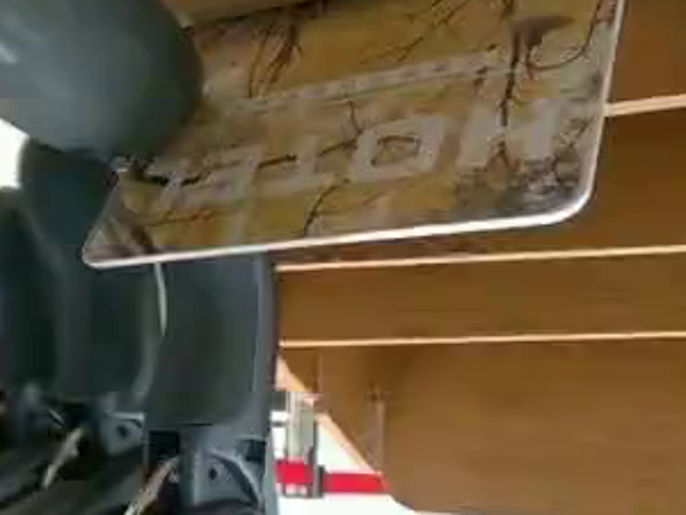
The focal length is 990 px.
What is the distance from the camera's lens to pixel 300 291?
0.195m

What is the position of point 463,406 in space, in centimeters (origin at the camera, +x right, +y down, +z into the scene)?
(2.6, 3.4, 22.9)

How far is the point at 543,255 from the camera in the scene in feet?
0.508

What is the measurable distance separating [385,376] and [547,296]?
0.228ft

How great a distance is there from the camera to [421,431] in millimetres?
231

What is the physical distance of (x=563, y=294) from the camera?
0.174 m

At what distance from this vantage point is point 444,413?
0.753 feet

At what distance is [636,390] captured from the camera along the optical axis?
21.5 centimetres

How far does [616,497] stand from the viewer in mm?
211

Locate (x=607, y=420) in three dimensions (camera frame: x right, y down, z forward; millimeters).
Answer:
(54, 34, 216)

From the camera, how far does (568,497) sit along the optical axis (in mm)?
214

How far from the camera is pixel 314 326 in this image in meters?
0.192

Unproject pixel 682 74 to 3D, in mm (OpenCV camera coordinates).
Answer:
(39, -21, 128)
